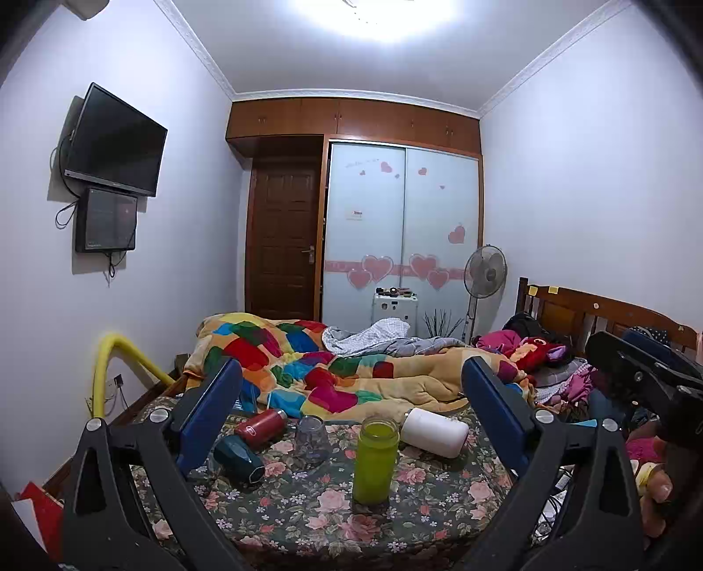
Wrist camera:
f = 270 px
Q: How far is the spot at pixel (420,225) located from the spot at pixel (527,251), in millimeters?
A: 995 mm.
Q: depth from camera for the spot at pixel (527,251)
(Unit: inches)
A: 64.1 in.
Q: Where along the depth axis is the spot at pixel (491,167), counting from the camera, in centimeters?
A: 210.6 cm.
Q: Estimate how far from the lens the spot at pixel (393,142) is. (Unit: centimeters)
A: 219.2 cm.
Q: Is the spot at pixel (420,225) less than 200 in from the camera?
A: Yes.
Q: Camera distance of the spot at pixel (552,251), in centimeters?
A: 133.9 cm.
